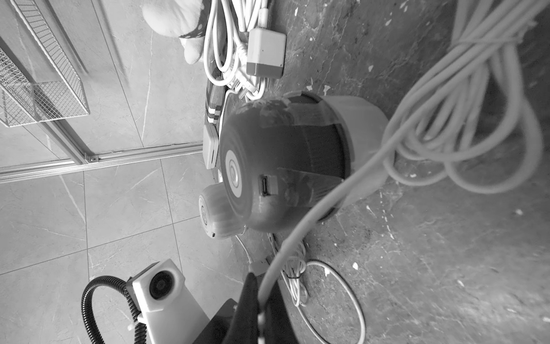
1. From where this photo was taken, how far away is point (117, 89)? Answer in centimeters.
52.1 cm
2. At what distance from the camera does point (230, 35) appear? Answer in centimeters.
24.8 cm
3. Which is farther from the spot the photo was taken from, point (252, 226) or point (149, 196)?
Point (149, 196)
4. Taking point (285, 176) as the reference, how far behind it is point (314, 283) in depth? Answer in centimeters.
17.0 cm
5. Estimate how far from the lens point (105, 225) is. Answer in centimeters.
64.3 cm
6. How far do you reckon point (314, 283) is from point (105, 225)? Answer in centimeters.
70.8 cm
